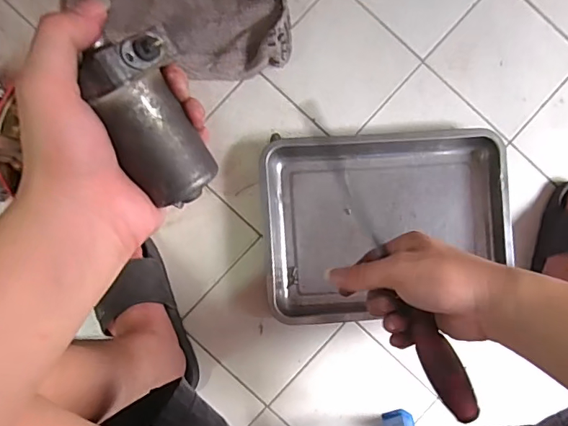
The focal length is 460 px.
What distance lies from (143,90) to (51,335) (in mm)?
141

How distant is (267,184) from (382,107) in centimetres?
23.5

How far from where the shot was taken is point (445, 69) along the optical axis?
2.570 ft

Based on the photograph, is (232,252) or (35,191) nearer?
(35,191)

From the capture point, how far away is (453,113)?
2.545 feet

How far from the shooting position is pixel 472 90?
0.774 m

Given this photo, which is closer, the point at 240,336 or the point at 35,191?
the point at 35,191

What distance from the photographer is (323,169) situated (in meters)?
0.772

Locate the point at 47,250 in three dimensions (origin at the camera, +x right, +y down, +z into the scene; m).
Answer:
(-0.118, 0.021, 0.249)

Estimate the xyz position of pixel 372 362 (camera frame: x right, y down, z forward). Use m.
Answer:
(0.145, 0.247, 0.721)

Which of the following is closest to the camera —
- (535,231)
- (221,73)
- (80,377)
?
(80,377)

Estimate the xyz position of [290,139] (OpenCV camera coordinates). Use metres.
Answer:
(0.014, -0.115, 0.767)

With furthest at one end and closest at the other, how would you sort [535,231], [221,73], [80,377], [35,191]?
[221,73]
[535,231]
[80,377]
[35,191]

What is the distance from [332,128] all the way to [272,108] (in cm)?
10.6

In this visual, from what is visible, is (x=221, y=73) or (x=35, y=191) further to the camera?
(x=221, y=73)

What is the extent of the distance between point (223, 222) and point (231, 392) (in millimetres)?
277

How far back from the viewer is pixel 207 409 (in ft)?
1.518

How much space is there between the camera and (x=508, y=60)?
776 millimetres

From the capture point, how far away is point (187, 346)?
2.464ft

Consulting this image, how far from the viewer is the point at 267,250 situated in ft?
2.385

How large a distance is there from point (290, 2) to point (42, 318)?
71.1 centimetres

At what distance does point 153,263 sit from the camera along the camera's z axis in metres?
0.751

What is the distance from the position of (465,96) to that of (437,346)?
55.2cm
